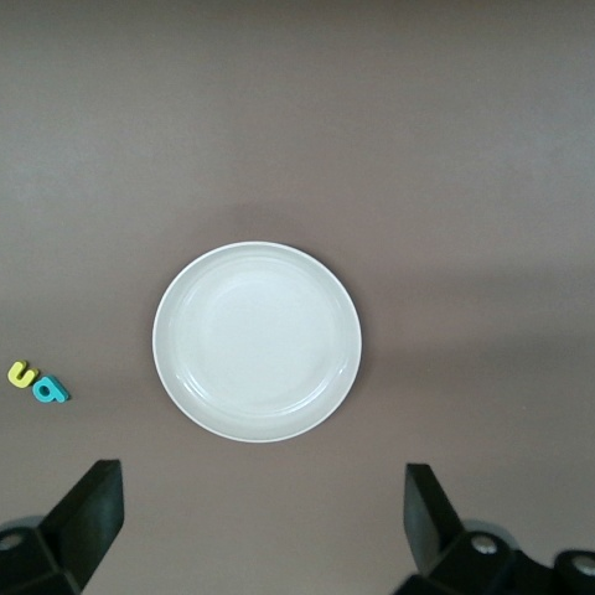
The forward offset of the beige plate @ <257, 341> from the gripper's fingertips along the gripper's pointing direction is 12 in.
Relative to the end effector, the beige plate @ <257, 341> falls on the left.
